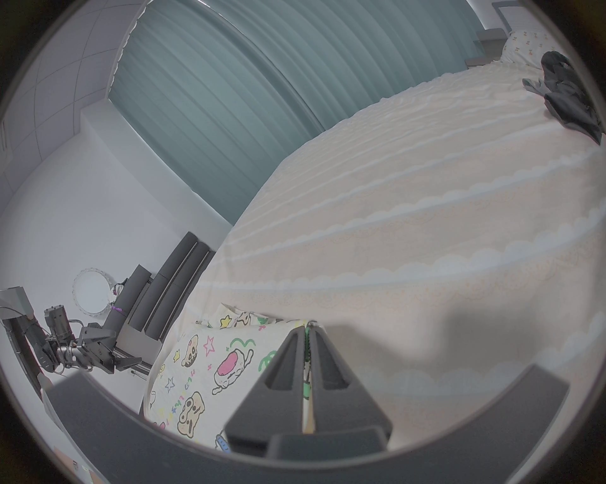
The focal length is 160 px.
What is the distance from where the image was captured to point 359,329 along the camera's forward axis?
109mm

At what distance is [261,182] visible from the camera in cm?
163.2

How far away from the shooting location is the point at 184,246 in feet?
5.28

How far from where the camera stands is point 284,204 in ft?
1.32

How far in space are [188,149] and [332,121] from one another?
1497 mm

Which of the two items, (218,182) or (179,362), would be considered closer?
(179,362)

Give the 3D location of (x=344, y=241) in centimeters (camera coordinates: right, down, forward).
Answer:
(4.8, -0.1, 18.2)

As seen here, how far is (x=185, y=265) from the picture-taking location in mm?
1559

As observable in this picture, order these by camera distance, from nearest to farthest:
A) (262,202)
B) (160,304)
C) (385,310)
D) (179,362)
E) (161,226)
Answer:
(385,310) → (179,362) → (262,202) → (160,304) → (161,226)

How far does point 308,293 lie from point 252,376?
93mm

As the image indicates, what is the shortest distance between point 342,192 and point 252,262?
0.20 m

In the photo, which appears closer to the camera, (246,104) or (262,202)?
(262,202)

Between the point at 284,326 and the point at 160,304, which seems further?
the point at 160,304

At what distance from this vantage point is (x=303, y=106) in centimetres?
99.9

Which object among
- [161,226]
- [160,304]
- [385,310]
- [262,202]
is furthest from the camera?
[161,226]

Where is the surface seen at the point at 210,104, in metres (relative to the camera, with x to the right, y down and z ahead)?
(-0.803, -1.211, 1.038)

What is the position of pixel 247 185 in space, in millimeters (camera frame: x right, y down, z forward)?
(-611, -632, 1694)

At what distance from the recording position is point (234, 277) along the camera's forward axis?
1.031 feet

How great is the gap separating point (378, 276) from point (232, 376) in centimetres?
14.5

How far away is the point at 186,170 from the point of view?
62.39 inches

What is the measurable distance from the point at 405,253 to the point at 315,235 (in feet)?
0.41

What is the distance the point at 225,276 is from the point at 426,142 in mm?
469

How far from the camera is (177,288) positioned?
1.42m
